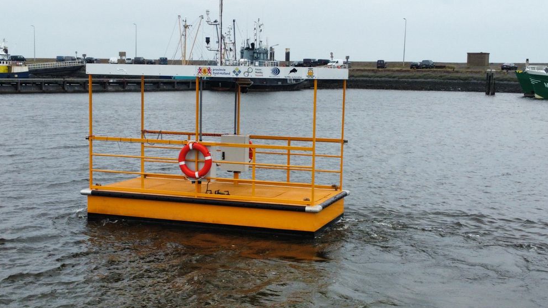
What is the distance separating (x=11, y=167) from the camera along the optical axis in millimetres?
19694

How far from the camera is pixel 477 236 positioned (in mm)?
13034

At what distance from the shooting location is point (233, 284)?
9742 millimetres

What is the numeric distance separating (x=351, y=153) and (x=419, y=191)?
8.76 m

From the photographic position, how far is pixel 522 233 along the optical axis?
1339cm

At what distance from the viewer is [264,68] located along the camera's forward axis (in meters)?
11.5

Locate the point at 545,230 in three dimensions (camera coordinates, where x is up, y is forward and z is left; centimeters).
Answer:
(-161, 1373, -573)

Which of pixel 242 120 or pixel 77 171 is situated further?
pixel 242 120

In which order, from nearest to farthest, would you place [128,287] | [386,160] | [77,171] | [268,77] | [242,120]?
[128,287]
[268,77]
[77,171]
[386,160]
[242,120]

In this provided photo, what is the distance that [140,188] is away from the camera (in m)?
12.4

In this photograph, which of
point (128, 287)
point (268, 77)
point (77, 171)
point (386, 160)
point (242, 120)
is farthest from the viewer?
point (242, 120)

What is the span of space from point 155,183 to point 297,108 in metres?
43.6

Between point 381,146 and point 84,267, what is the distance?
20.7 m

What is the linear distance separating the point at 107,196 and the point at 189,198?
5.69 ft

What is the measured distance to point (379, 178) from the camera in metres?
19.8

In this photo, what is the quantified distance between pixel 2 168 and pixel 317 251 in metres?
12.1

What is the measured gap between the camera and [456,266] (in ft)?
36.1

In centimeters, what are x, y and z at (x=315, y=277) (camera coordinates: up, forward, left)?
(-194, 1024, -65)

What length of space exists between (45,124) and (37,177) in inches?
659

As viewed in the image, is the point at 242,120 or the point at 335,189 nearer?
the point at 335,189

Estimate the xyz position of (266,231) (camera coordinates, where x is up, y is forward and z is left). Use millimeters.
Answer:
(-1387, 11592, 134)

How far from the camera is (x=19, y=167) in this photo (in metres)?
19.8

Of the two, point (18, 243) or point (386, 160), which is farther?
point (386, 160)
